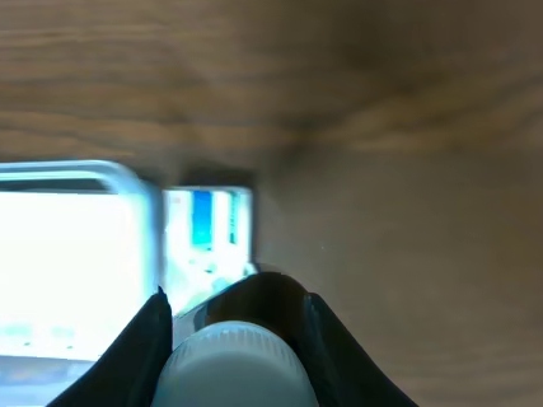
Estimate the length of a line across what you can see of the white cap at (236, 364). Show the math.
Physical size ≈ 2.5 cm
Opposite edges: (165, 364), (300, 364)
Size in pixels = 300 − 165 = 135 px
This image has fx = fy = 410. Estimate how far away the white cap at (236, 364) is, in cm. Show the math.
Distance from the camera = focal length × physical size / size in pixels = 410 × 2.5 / 135 = 7.6 cm
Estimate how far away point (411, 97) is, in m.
0.267
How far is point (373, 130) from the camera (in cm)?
26.8
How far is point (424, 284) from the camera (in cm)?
26.7
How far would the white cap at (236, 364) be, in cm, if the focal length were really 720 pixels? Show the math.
Distance from the camera = focal length × physical size / size in pixels = 720 × 2.5 / 135 = 13.3 cm
